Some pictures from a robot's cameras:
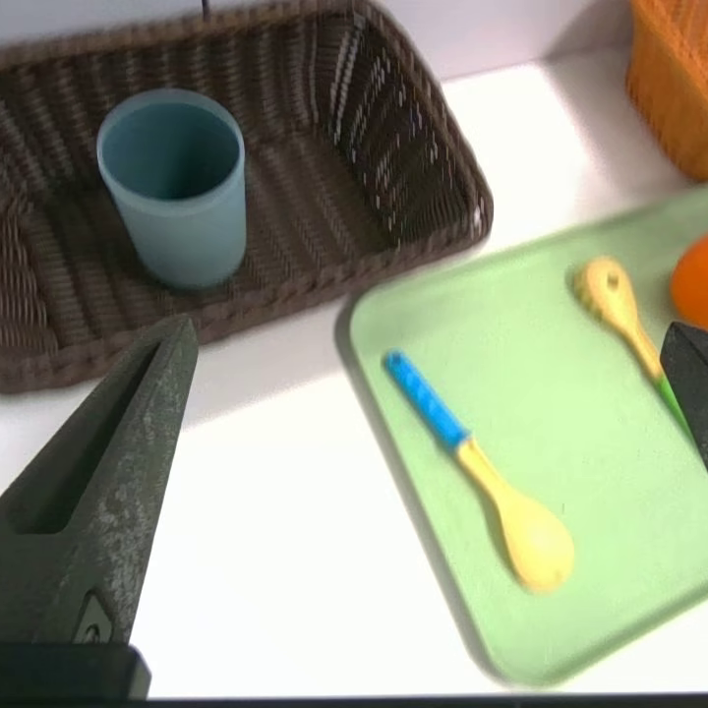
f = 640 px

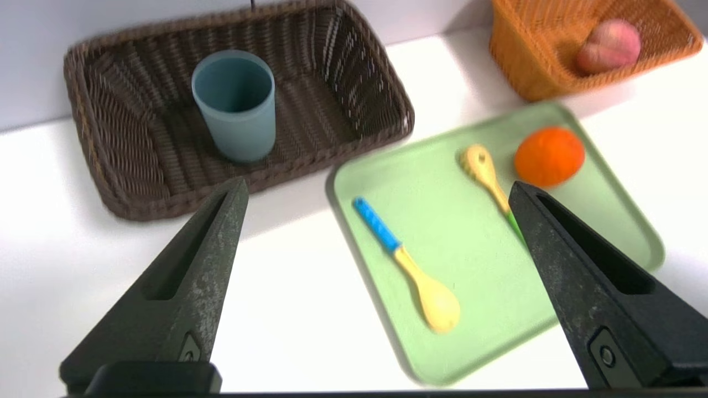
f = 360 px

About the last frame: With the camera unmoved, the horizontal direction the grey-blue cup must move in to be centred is right.
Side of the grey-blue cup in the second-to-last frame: left.
